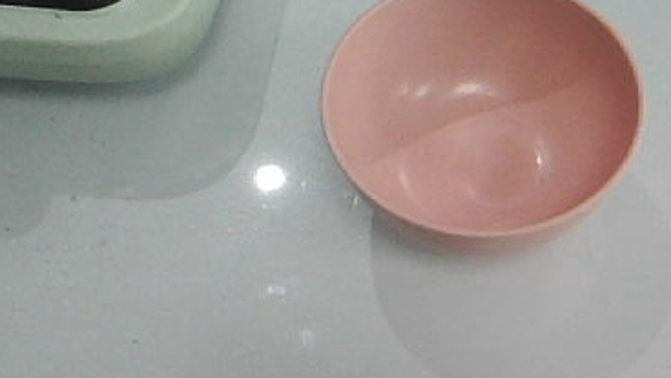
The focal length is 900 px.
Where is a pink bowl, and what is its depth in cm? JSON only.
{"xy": [482, 99], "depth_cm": 41.9}
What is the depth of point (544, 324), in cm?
39.3
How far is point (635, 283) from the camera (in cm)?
40.3
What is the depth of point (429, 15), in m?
0.402
